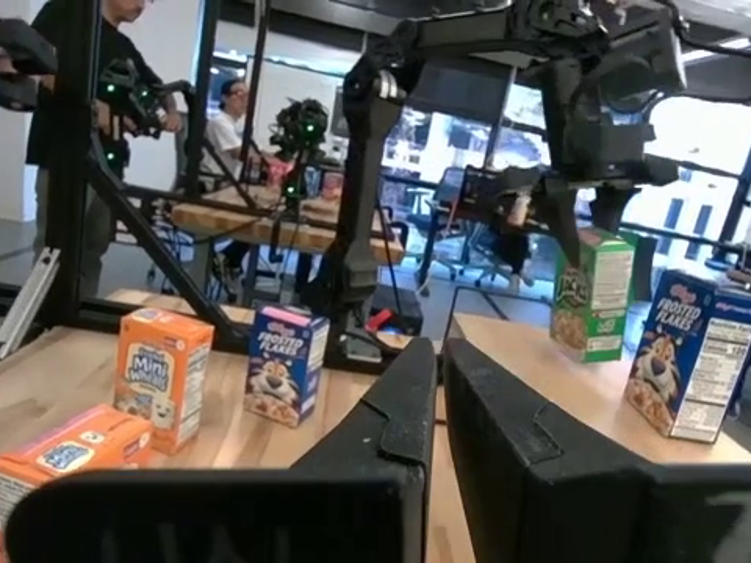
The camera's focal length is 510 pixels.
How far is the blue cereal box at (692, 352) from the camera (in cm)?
39.1
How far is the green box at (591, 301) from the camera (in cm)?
51.4
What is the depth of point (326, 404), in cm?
63.6
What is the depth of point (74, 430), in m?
0.29
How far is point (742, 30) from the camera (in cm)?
425.9
